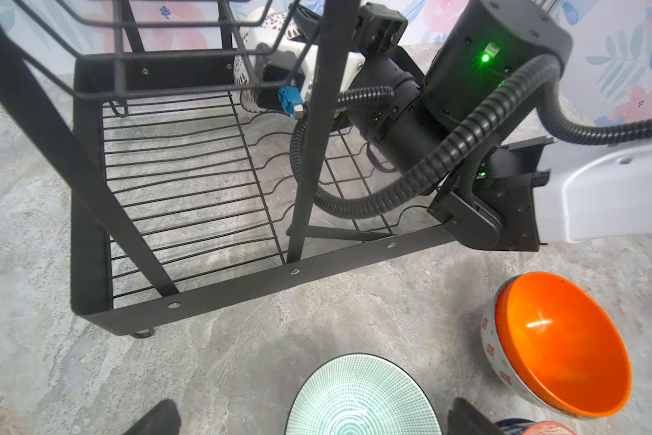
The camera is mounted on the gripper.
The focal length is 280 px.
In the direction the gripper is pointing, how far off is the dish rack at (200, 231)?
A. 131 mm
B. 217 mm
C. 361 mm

B. 217 mm

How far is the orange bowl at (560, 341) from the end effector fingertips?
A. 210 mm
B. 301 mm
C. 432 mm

B. 301 mm

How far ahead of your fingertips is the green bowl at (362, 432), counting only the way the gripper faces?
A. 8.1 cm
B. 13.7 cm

A. 8.1 cm

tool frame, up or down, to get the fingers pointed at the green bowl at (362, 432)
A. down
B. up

A. down

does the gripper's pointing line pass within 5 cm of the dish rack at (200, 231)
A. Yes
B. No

B. No

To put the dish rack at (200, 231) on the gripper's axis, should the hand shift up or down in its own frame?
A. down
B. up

A. down

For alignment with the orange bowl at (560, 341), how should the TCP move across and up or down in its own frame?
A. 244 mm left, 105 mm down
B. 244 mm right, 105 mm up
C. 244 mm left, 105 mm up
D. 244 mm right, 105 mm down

D. 244 mm right, 105 mm down

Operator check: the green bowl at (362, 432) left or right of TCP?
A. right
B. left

A. right

